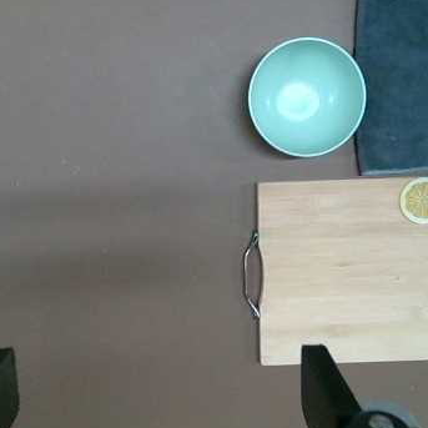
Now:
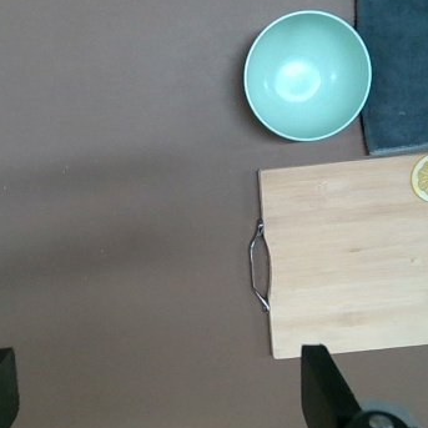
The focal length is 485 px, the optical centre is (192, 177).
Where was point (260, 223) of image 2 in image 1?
[255, 233]
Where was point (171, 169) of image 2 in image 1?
[175, 176]
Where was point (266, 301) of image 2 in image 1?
[257, 308]
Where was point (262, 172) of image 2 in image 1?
[260, 185]
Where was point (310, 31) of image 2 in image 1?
[311, 57]
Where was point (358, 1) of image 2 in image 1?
[358, 33]
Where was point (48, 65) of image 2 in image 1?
[68, 72]
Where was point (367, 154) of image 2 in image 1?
[359, 174]
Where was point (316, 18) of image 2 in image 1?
[318, 45]
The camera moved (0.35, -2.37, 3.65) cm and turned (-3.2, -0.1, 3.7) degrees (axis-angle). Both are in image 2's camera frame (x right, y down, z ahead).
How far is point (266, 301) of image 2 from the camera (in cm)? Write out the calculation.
In image 1: (257, 308)
Lens distortion: small
Without the rotation = (257, 308) rotated by (3.2, 0.1, -3.7) degrees = (264, 275)
Disparity in y = 275 - 301 = -26 px
Pixels from centre = 275 - 177 = 98 px
Depth = (focal length · move down - pixels from centre · move ahead) / disparity = (485 · (-2.37) - 98 · 3.65) / (-26) = (-1149.45 - 357.7) / (-26) = -1507.15 / (-26) = 58.0 cm
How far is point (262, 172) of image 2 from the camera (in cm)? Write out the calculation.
In image 1: (260, 185)
Lens distortion: small
Without the rotation = (260, 185) rotated by (3.2, 0.1, -3.7) degrees = (260, 153)
Disparity in y = 153 - 172 = -19 px
Pixels from centre = 153 - 177 = -24 px
Depth = (focal length · move down - pixels from centre · move ahead) / disparity = (485 · (-2.37) - (-24) · 3.65) / (-19) = (-1149.45 - (-87.6)) / (-19) = -1061.85 / (-19) = 55.9 cm
